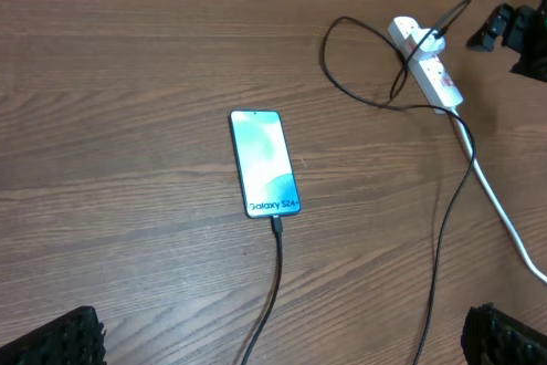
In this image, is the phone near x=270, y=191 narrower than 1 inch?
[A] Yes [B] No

[B]

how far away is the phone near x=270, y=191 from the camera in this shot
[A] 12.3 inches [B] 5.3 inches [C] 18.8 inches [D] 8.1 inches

[C]

